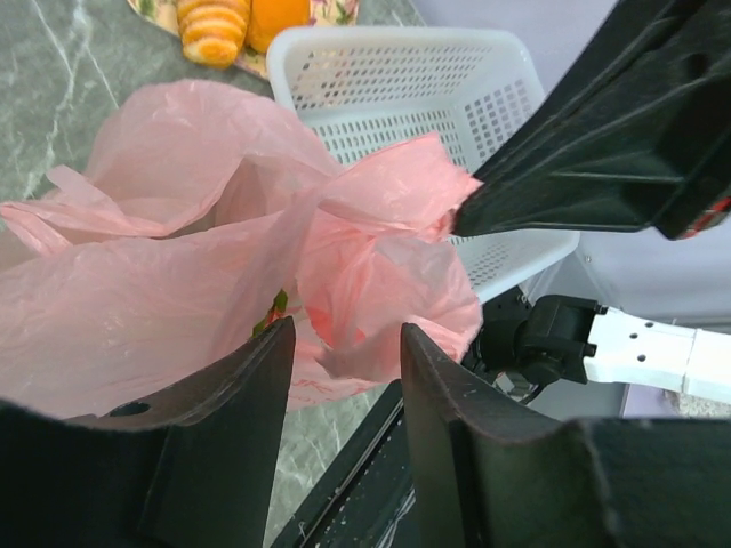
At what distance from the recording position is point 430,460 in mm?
80

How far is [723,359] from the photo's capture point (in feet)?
1.22

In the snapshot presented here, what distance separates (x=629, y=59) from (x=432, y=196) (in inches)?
2.80

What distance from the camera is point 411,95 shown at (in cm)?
51.9

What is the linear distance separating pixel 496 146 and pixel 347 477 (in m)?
0.43

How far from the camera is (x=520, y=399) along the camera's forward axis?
0.55 metres

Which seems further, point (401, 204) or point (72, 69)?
point (72, 69)

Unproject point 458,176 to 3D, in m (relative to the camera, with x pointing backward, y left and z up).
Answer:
(-0.143, -0.030, 0.032)

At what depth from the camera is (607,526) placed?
0.03 m

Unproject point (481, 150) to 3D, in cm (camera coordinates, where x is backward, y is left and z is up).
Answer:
(-58.0, -15.3, 16.5)

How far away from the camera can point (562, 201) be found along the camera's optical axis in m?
0.16

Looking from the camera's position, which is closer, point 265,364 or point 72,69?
point 265,364

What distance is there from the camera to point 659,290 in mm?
709

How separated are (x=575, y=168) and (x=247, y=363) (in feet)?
0.40

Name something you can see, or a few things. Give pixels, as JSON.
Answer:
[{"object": "orange", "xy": [280, 11]}]

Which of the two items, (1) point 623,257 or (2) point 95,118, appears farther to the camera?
(1) point 623,257

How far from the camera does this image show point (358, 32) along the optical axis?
37.6cm

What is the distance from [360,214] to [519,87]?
0.48m
